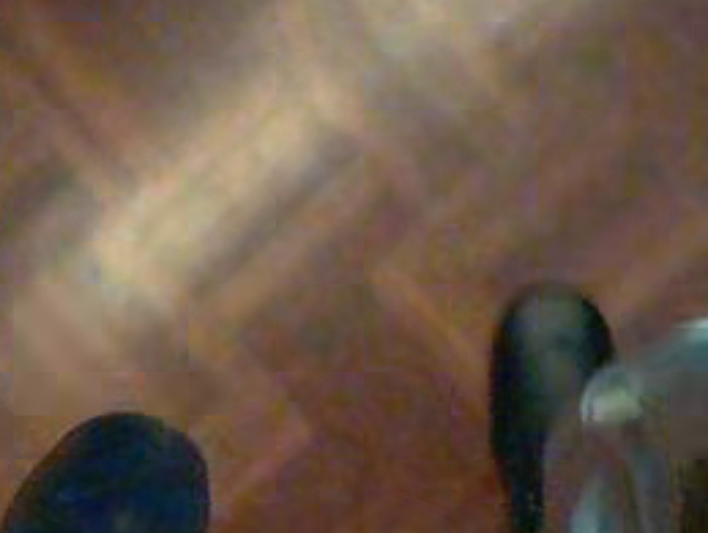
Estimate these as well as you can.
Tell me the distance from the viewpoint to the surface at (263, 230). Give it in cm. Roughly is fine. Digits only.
65
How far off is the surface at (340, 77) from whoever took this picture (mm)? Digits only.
648
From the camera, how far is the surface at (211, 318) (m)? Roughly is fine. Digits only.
0.65
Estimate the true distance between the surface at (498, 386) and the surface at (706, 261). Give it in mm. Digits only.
139
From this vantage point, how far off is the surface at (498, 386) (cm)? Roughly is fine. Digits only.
62
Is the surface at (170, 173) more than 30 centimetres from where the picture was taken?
Yes
